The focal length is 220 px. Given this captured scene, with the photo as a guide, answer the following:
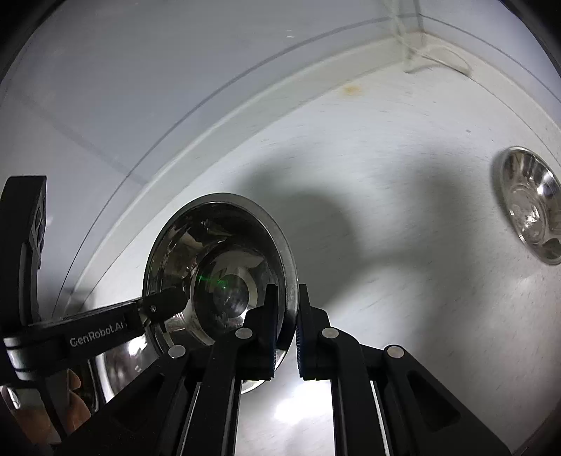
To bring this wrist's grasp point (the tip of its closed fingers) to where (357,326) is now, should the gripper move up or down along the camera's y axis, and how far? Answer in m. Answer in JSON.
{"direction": "down", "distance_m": 0.036}

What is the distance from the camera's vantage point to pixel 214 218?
0.152 meters

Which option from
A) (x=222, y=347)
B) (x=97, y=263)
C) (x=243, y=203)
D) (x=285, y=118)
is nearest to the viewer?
(x=222, y=347)

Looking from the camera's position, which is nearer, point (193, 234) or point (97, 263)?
point (193, 234)

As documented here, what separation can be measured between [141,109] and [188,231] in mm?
194

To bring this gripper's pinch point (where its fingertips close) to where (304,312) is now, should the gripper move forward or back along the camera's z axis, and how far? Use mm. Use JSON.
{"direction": "back", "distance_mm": 35}

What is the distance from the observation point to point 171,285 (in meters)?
0.157

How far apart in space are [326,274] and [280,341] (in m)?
0.094

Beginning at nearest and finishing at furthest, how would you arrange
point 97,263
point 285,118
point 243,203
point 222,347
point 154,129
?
point 222,347, point 243,203, point 154,129, point 285,118, point 97,263

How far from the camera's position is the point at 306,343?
0.248 feet

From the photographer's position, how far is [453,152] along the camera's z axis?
16.2cm

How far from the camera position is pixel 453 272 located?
135mm

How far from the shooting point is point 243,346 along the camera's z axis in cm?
7.3

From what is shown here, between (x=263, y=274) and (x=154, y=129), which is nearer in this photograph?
(x=263, y=274)

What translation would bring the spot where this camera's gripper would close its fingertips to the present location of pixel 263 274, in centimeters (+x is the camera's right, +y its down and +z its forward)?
(-1.3, -1.0, 1.8)

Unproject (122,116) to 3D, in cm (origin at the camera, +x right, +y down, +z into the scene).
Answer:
(-20.5, -15.4, 18.8)

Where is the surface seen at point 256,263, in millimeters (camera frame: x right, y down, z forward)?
(-18, 19, 152)

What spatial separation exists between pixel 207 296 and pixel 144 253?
0.228 metres

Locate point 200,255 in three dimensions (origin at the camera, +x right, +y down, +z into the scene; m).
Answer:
(-0.067, 0.016, 0.168)

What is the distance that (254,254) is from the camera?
15.4 cm

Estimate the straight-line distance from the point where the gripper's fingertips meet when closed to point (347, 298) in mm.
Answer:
68

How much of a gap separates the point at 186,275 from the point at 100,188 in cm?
25.2

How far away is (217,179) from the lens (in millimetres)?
287

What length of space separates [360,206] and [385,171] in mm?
48

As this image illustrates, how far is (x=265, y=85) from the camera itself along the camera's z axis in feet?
0.793

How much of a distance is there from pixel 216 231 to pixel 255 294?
5.7 cm

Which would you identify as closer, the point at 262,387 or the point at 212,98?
the point at 262,387
